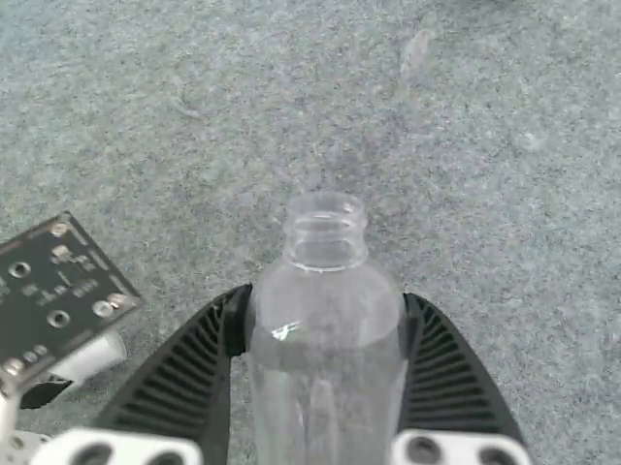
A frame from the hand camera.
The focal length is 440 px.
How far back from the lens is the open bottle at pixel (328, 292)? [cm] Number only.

12.4

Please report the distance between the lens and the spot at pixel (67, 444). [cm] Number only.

7.2

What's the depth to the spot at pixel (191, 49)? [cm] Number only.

33.5

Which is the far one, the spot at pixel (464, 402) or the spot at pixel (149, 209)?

spot at pixel (149, 209)

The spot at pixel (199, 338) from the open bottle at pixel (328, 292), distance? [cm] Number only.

3.7

